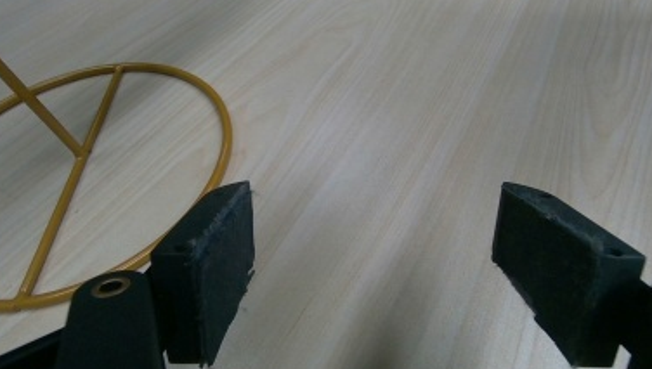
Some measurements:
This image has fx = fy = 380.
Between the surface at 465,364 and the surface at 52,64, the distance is 30.6 centimetres.
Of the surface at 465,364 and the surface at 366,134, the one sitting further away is the surface at 366,134.
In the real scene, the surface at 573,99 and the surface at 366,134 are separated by 12.6 centimetres, point to point.
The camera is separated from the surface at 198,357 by 7.2 centimetres.
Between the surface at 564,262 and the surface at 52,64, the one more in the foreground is the surface at 564,262.
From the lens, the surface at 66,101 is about 23.8 centimetres away.
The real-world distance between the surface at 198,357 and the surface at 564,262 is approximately 7.5 centimetres.
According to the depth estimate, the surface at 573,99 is 21.6 centimetres from the camera.
